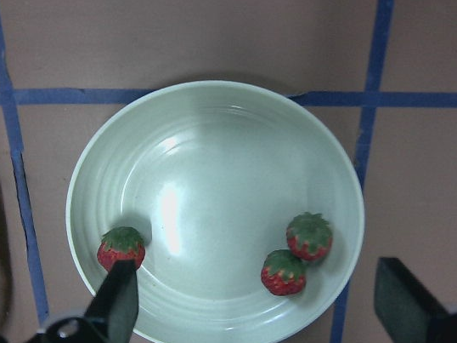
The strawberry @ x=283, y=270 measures twenty-nine millimetres across.
